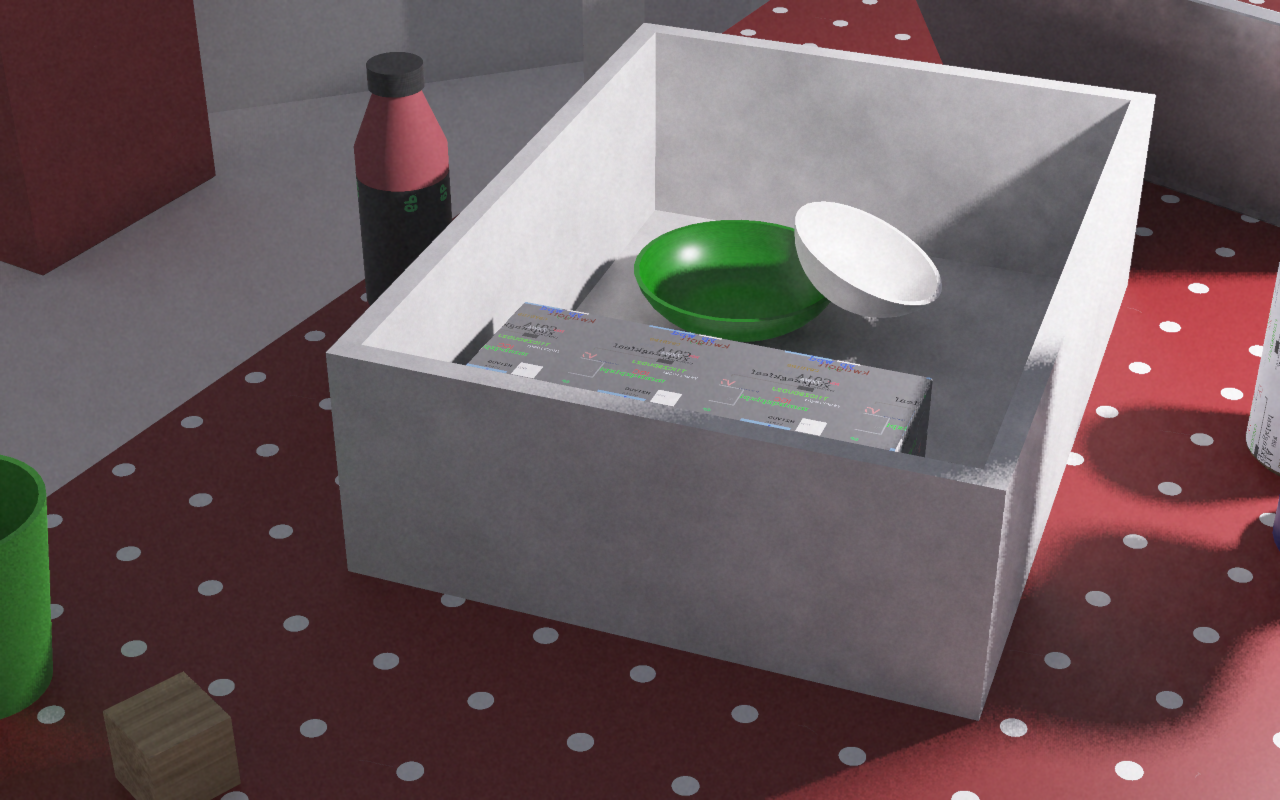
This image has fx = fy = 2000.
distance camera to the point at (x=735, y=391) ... 94.0 centimeters.
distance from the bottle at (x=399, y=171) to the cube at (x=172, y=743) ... 37.8 centimeters.
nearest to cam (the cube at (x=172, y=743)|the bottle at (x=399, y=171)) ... The cube.
